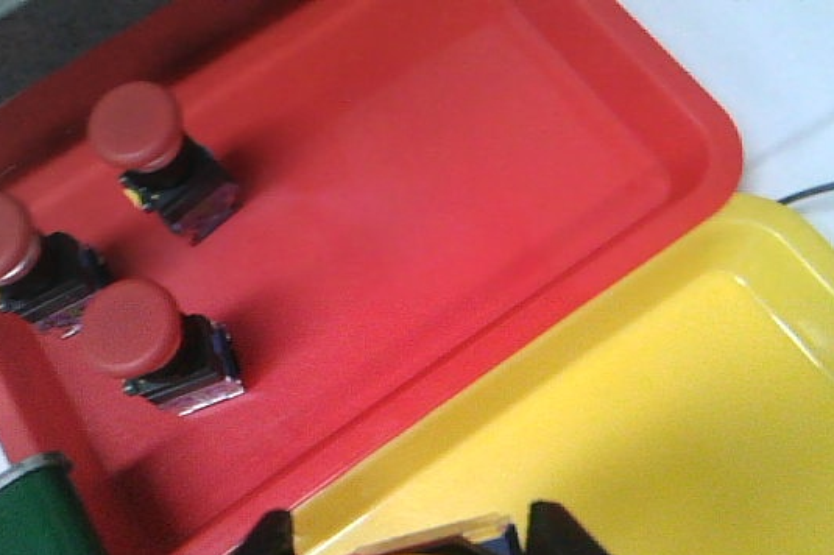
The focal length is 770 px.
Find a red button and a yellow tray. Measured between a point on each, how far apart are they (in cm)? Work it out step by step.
Red button: pixel (130, 335), depth ~ 27.9 cm
Yellow tray: pixel (716, 413), depth ~ 31.9 cm
Gap in the image plane ~ 23.0 cm
Depth gap = 31.9 - 27.9 = 4.0 cm
Total distance = sqrt(gap in the image plane**2 + depth gap**2) = sqrt(23.0**2 + 4.0**2) = 23.3 cm
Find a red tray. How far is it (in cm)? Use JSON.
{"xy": [460, 167], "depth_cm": 36.8}
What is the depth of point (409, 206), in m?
0.365
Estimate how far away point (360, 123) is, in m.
0.382
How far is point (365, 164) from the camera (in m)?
0.375
